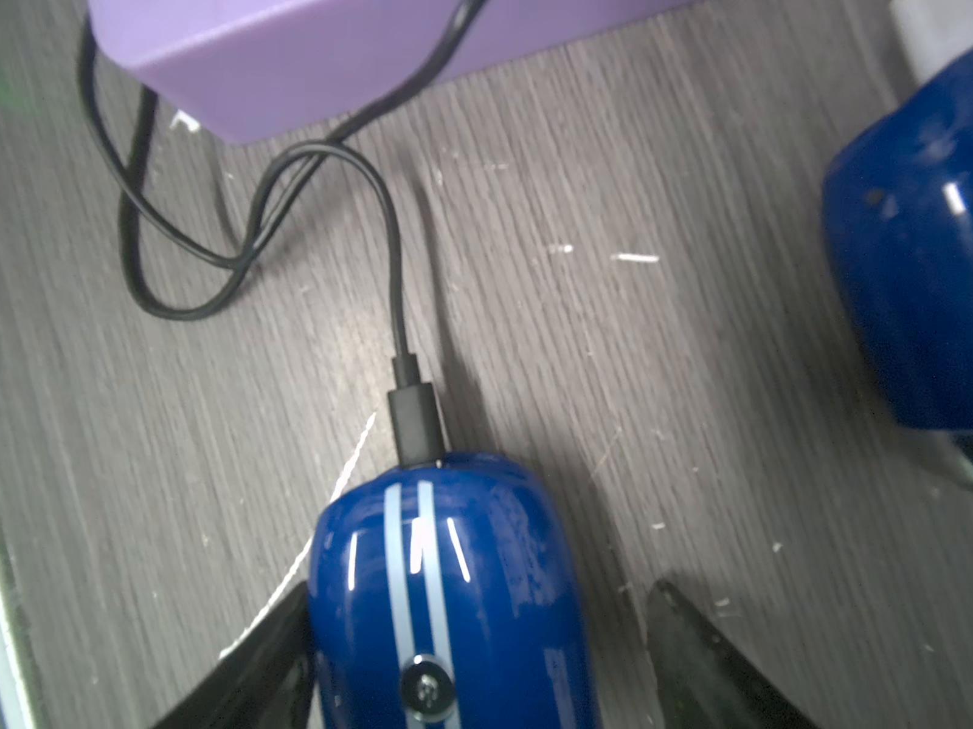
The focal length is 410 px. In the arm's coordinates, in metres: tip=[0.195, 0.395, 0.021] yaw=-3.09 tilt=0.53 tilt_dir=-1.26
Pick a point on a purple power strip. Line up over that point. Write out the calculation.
Purple power strip: pixel (261, 67)
Spot straight below the gripper: (501, 600)
Error right in the picture ~ -0.048 m
Error up in the picture ~ 0.109 m
Picture right, in the arm's axes = (cos(yaw), sin(yaw)) = (cos(-3.09), sin(-3.09)) = (-0.999, -0.052)
Picture up, in the arm's axes = (-sin(yaw), cos(yaw)) = (0.052, -0.999)
Move = error right * picture right + error up * picture up = -0.048 * (-0.999, -0.052) + 0.109 * (0.052, -0.999) = (0.054, -0.106) m
Target = tip + move = (0.195, 0.395) + (0.054, -0.106) = (0.249, 0.289) m
Length of the move = sqrt(0.054**2 + (-0.106)**2) = 0.119 m
Lined up already (within 0.02 m)? 0.119 >= 0.02, so no
